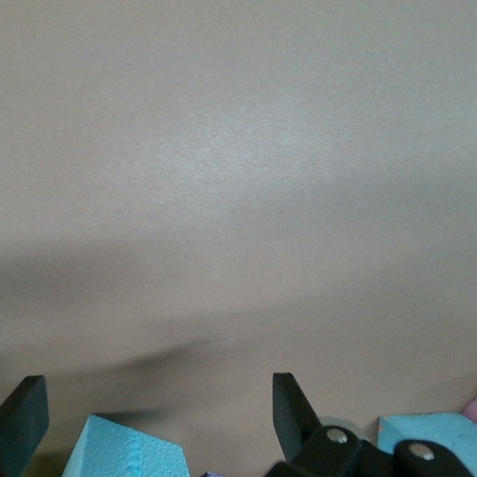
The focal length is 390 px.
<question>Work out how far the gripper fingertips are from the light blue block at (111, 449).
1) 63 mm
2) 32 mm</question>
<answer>1) 63 mm</answer>
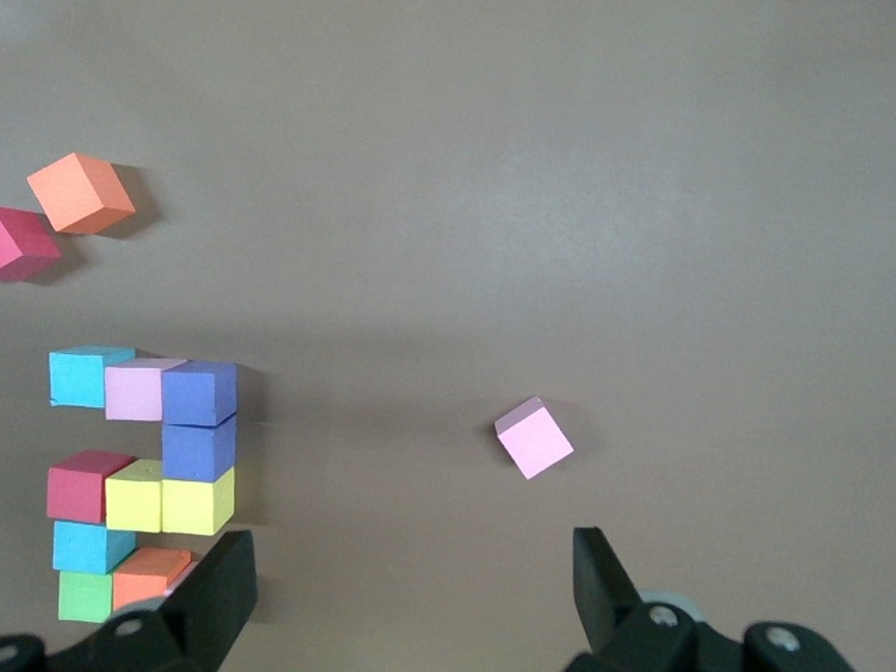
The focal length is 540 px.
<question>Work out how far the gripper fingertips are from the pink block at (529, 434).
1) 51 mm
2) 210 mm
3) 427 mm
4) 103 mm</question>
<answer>3) 427 mm</answer>
